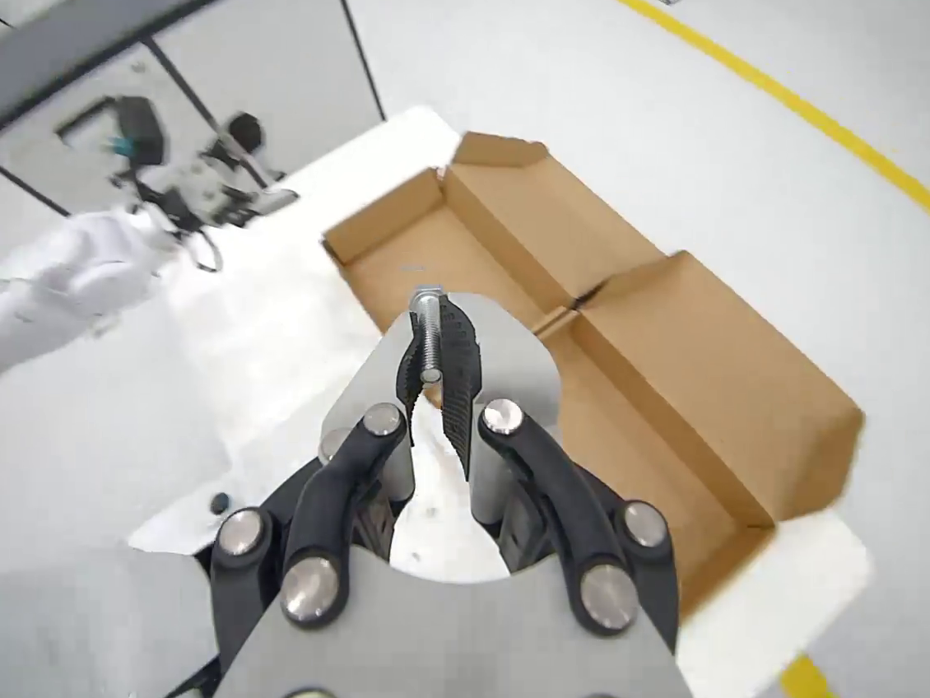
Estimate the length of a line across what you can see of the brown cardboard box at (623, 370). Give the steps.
True size ≈ 65.0 cm
Edges: (415, 177), (782, 518)
Size in pixels = √((782 − 415)² + (518 − 177)²) = 501 px
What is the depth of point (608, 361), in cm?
51.0
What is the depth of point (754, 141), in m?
1.458
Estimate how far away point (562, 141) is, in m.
1.591
